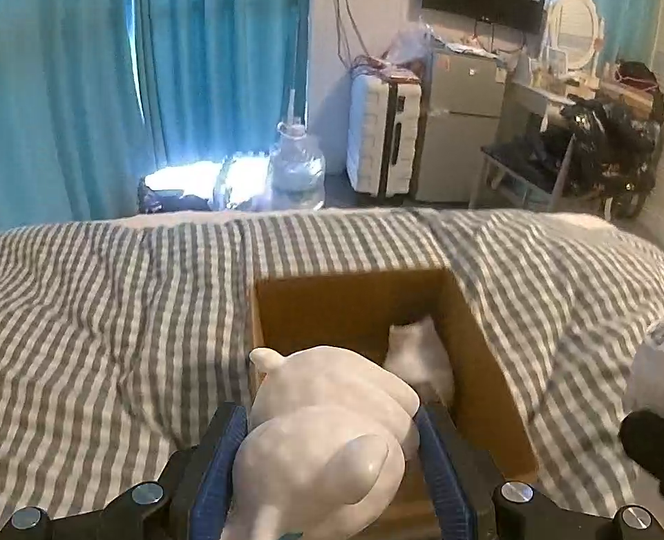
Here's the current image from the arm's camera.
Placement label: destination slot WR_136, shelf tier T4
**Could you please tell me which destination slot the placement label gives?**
Slot WR_136

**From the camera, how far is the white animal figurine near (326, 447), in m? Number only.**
0.085

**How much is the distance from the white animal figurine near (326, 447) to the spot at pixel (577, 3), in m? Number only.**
2.769

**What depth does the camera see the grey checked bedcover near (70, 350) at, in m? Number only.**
0.395

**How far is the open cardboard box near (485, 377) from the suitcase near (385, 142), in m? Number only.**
1.754

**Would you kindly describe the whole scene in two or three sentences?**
A gripper holds a smooth white animal-shaped object above an open cardboard box on a bed, and another white object is inside the box. Behind the bed are blue-green curtains, a large clear bottle, a white suitcase and a small grey fridge. On the right there is a chair piled with dark items near a table with a round mirror.

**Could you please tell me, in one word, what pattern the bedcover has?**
Checked

